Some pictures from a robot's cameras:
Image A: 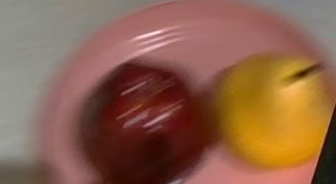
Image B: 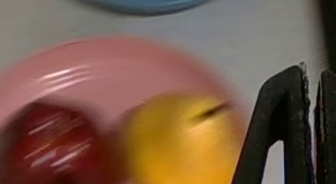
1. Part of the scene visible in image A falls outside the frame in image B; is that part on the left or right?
Left.
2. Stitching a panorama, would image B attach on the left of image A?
No.
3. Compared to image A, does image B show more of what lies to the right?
Yes.
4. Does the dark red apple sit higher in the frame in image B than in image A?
No.
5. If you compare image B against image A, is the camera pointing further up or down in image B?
Up.
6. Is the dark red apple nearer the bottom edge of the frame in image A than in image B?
No.
